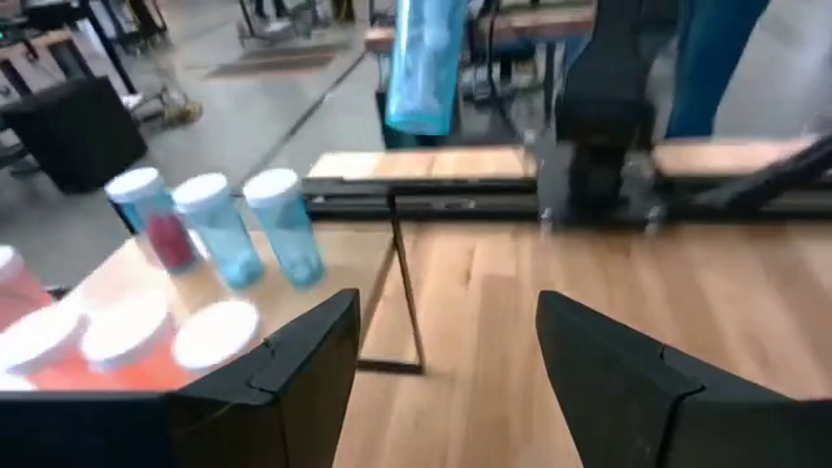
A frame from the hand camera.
Q: Relative to my fingertips, how far to the side is the white cap near (217, 336) in cm? Leave out the unit. Positive means right.
A: -7
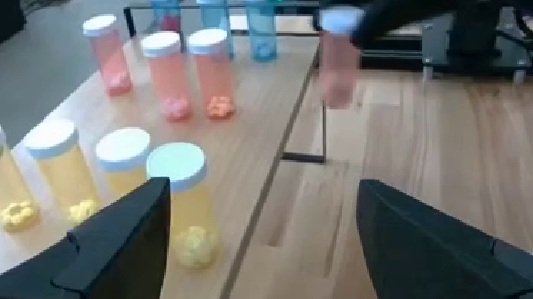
Q: Relative to my fingertips, how far to the side is the pink medicine bottle near (162, 43) in cm? Leave out the unit. Positive means right.
A: -6
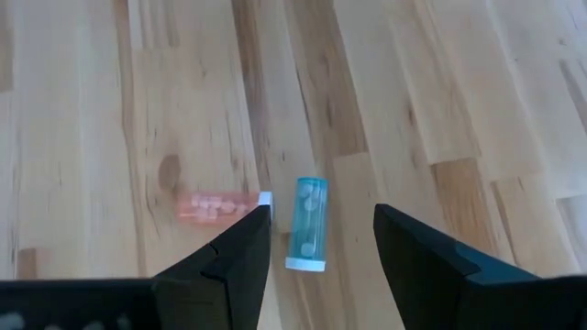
Q: Relative to my fingertips, how far to the side is the pink bottle near (204, 207) in cm? Leave out the unit. Count right as positive.
A: -8
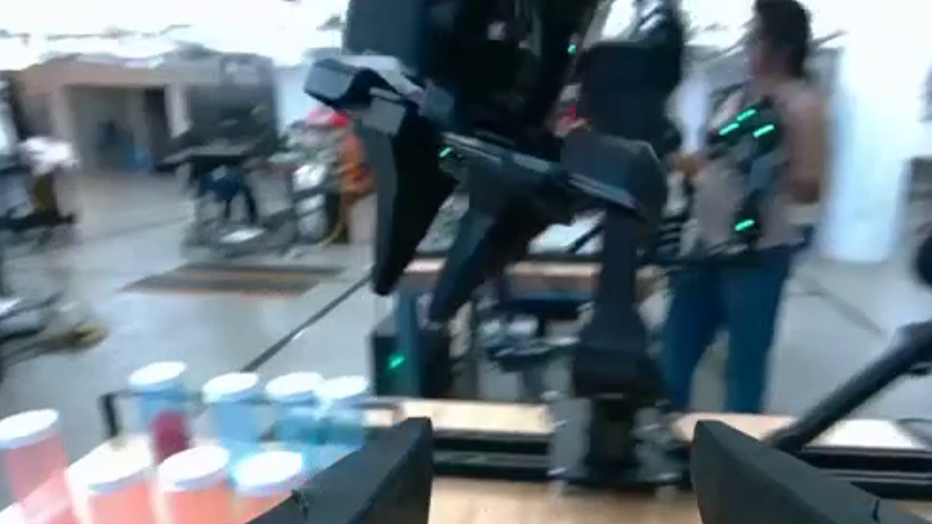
Q: Relative to my fingertips, how far to the side is the white cap near (29, 425) in cm? Leave out the unit. Use signs: + is right.
A: -25
